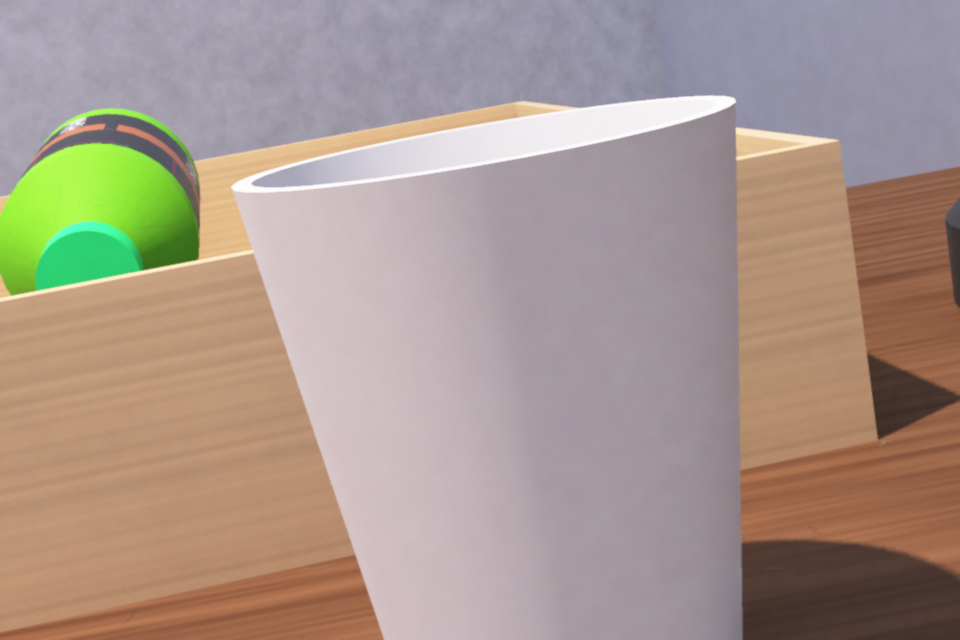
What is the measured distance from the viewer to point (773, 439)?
37.9 centimetres

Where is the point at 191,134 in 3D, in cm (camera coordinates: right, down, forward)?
(-69.1, -44.4, 371.5)

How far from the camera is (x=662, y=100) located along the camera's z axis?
272 millimetres

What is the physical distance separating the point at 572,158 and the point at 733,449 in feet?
0.202

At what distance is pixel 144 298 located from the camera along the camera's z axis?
0.349 m

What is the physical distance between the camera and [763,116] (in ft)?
13.206

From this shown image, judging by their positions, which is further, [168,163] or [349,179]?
[168,163]

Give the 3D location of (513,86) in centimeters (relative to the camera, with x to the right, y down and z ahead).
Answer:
(8.9, -62.1, 412.5)

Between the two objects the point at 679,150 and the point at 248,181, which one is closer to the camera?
the point at 679,150

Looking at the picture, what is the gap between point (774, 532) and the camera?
33.4 cm

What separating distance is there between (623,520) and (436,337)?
40 millimetres

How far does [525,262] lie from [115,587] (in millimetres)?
183

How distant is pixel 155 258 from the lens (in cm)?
47.4

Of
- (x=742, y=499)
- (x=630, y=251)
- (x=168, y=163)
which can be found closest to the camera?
(x=630, y=251)

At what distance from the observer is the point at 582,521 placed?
0.229 m

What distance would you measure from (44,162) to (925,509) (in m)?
0.290

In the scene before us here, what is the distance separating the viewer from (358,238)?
220 millimetres

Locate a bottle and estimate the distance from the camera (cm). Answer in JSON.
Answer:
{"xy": [101, 204], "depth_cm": 46.7}
